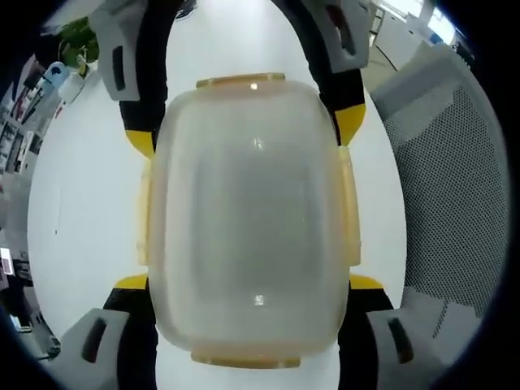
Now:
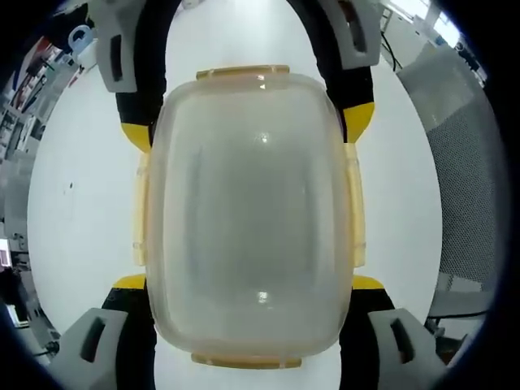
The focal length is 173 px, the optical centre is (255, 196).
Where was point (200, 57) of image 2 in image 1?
hidden
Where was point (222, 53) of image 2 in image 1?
hidden
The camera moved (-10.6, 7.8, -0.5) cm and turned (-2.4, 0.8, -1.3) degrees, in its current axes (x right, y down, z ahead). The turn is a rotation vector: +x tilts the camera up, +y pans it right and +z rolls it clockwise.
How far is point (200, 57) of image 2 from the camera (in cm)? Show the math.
Match in image 1: hidden, so can't triangulate
Estimated depth ≈ 18.8 cm
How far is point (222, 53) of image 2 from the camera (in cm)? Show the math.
Match in image 1: hidden, so can't triangulate
Estimated depth ≈ 18.7 cm
